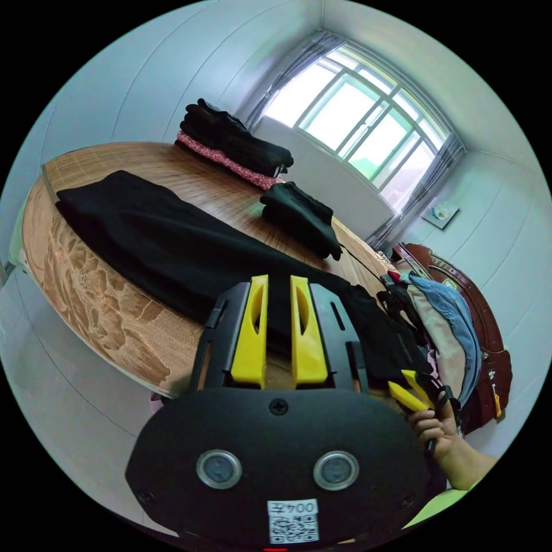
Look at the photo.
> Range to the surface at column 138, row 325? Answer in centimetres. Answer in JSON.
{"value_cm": 20.9}
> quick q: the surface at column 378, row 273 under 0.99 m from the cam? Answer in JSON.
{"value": false}
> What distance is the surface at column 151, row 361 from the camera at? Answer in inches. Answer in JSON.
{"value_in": 8.2}
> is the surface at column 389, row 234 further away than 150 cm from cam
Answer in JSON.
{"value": true}
